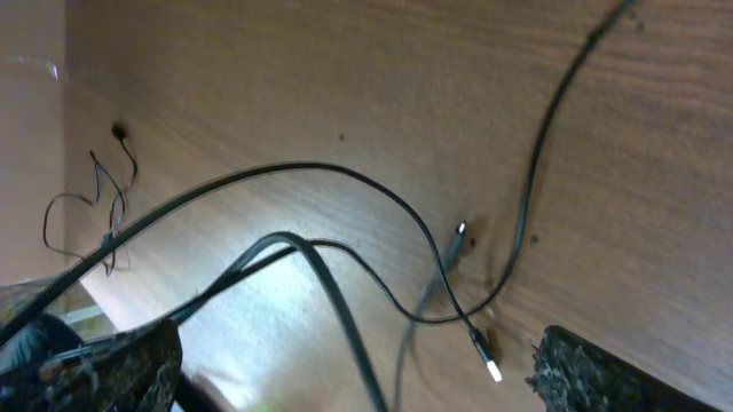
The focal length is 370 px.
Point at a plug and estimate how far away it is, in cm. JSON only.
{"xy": [482, 345], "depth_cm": 25.3}
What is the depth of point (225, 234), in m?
0.417
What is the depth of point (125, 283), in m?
0.589
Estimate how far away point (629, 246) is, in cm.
20.2
